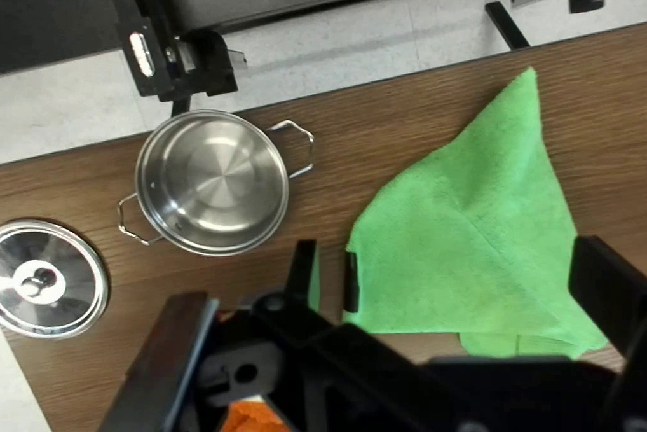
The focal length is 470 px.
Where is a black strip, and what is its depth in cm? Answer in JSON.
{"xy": [351, 283], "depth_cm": 34.7}
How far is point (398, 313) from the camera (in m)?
0.362
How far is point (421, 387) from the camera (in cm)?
7.8
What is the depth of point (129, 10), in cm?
21.7
